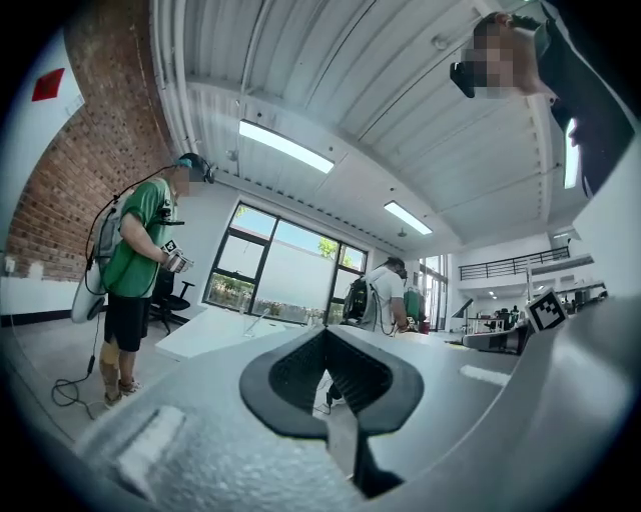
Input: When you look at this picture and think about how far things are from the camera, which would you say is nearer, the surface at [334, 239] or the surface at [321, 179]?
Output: It looks like the surface at [321, 179] is nearer.
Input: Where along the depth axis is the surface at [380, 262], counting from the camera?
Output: The surface at [380, 262] sits about 383 centimetres away.
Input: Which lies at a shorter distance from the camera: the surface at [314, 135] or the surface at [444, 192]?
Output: That would be the surface at [314, 135].
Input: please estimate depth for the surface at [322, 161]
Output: It's about 156 centimetres away.
